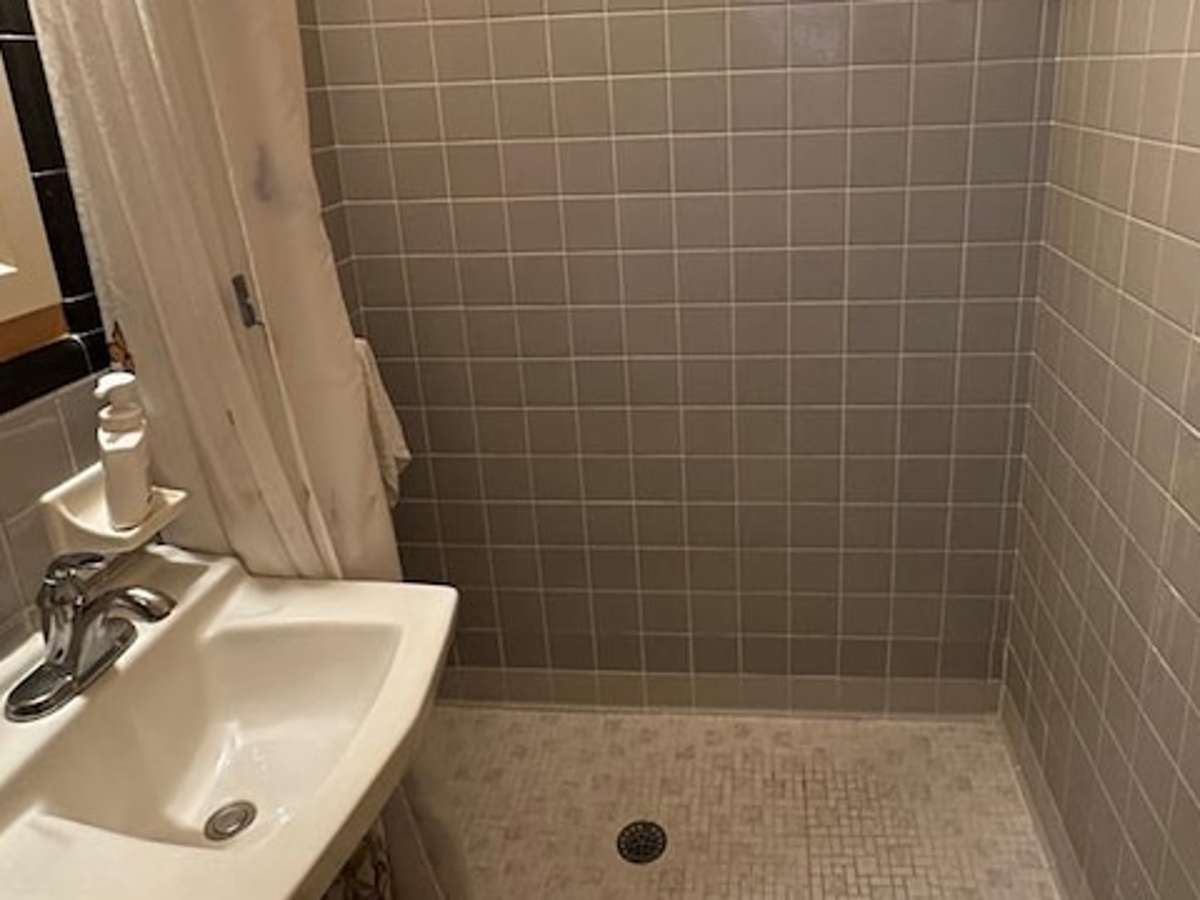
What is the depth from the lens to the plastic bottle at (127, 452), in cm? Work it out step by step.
Opposite edges: (117, 370), (132, 532)
Physical size across the view: about 18.2 cm
Apparent size = sqrt((132 - 117)^2 + (532 - 370)^2) = 163 px
Focal length: about 850 px
Depth = focal length * physical size / apparent size = 850 * 18.2 / 163 = 94.9 cm
